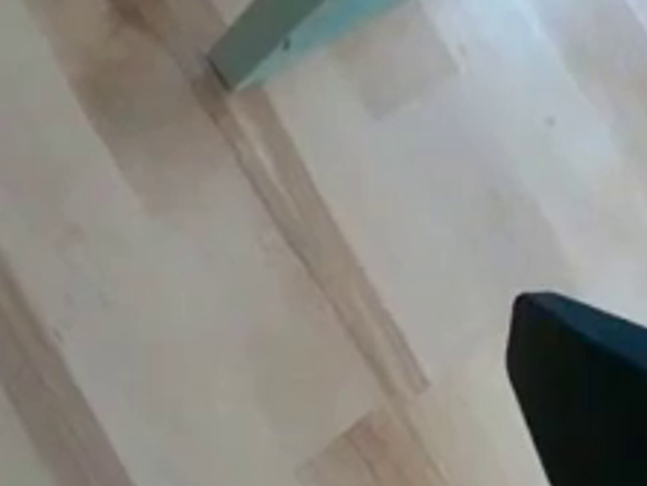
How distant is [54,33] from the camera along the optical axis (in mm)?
281

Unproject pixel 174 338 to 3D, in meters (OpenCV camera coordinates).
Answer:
(-0.045, 0.028, 0.285)

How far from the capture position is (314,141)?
31.9 cm

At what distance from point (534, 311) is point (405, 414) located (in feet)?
0.698

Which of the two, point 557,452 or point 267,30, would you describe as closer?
point 557,452

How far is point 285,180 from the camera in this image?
0.311m

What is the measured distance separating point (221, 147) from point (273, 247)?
0.036 meters

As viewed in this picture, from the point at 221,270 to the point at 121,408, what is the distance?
2.05 inches

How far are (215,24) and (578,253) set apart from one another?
0.154 m

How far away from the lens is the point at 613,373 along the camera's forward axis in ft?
0.315

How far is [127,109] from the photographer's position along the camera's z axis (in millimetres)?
289

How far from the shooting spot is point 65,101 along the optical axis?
279mm

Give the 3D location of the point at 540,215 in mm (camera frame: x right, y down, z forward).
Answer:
(74, -10, 357)

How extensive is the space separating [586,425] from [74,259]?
0.199 meters

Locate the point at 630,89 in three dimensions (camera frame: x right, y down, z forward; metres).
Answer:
(0.114, -0.059, 0.389)

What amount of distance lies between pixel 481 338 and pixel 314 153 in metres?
0.084

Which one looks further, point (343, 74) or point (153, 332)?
point (343, 74)

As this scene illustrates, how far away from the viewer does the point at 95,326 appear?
0.273 metres

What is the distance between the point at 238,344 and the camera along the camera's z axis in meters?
0.294

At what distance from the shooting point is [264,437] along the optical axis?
0.294 meters

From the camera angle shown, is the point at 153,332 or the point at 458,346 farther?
the point at 458,346

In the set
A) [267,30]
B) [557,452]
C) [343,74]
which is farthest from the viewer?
[343,74]

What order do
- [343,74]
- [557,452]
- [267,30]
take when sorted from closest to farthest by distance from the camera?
[557,452]
[267,30]
[343,74]
